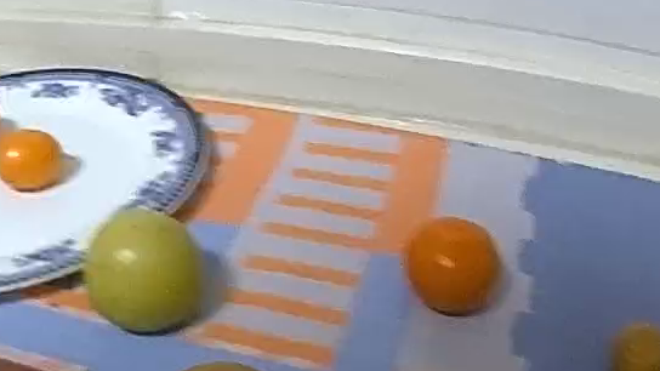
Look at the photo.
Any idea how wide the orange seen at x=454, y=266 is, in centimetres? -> roughly 3.9 centimeters
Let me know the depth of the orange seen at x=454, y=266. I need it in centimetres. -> roughly 28.7 centimeters
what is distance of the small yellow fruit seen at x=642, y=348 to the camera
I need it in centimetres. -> roughly 25.1 centimeters
